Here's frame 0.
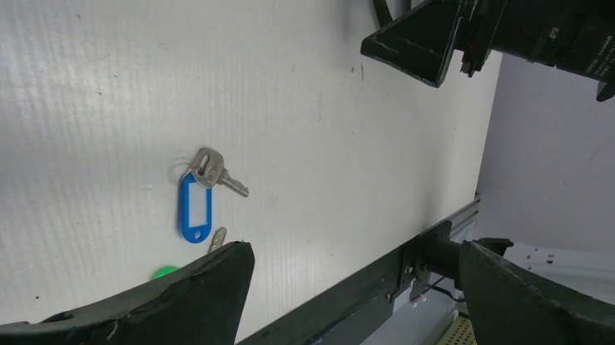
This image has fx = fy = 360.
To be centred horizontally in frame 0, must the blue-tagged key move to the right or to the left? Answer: Right
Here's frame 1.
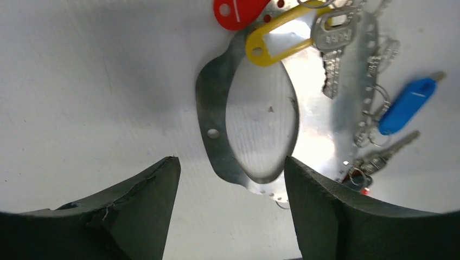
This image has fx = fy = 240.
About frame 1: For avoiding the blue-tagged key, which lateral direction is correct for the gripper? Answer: Left
